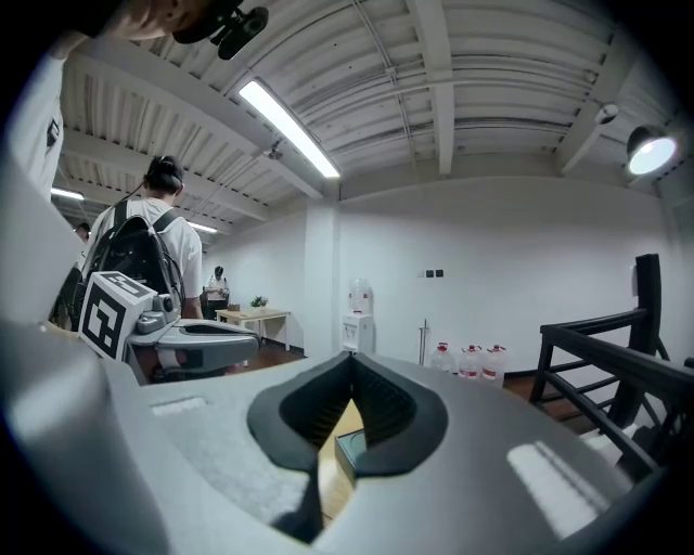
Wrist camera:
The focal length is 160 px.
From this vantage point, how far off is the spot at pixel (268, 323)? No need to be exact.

299 centimeters

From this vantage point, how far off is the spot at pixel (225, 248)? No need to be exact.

396 centimeters

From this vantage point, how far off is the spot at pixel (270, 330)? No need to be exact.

296 centimeters

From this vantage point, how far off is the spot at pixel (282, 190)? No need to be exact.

261 centimeters

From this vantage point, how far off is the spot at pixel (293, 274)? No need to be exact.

274 centimeters

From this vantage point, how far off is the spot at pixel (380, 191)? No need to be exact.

211 centimeters

